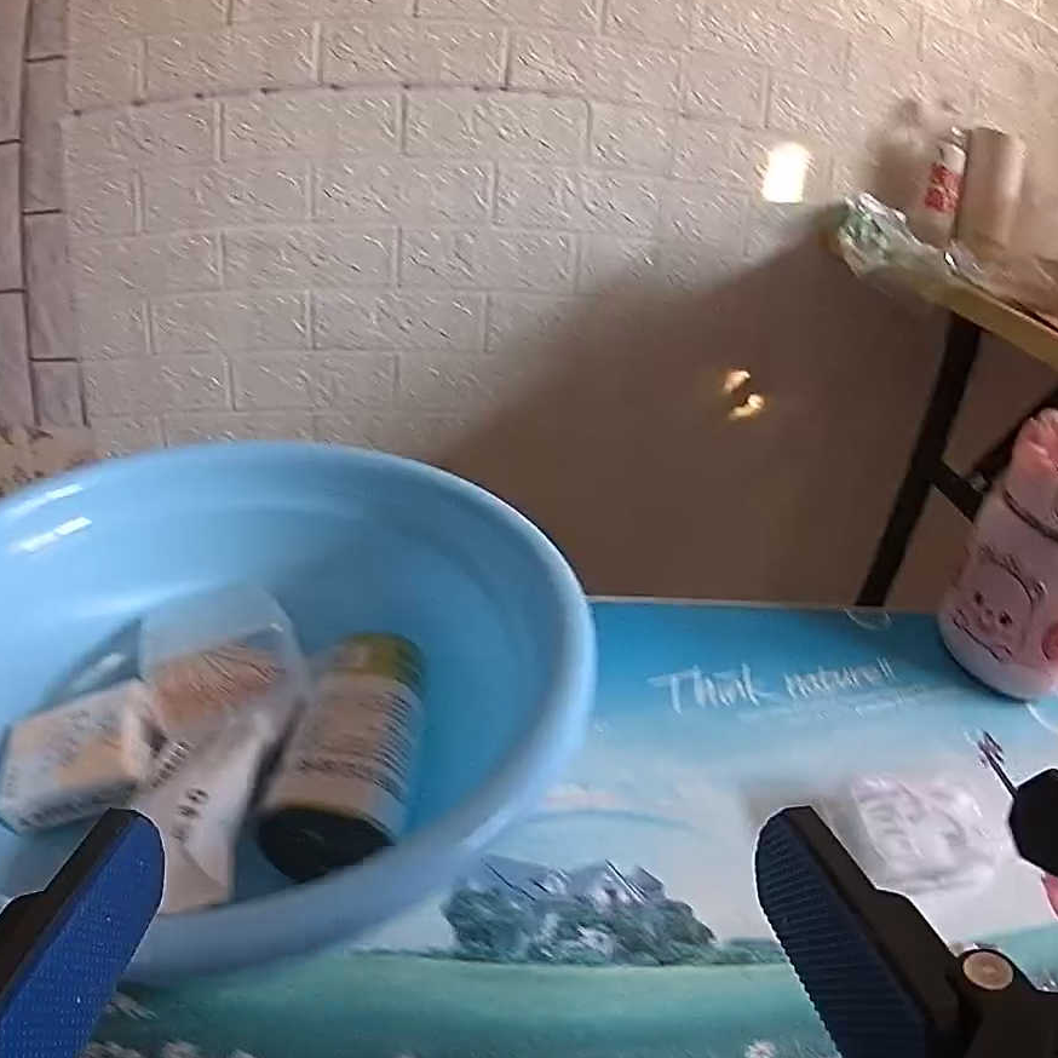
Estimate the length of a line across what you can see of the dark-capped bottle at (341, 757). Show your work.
Actual size ~ 4.2 cm
Edges: (290, 737), (405, 783)
Size in the image = sqrt((405 - 290)**2 + (783 - 737)**2) = 124 px
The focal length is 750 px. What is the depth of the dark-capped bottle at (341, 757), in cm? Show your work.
Depth = focal length * actual size / size in the image = 750 * 4.2 / 124 = 25.4 cm
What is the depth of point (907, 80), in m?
0.604
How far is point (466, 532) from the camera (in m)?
0.291
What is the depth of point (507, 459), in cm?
90.7
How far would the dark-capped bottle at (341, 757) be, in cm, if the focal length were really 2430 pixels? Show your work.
Depth = focal length * actual size / size in the image = 2430 * 4.2 / 124 = 82.3 cm
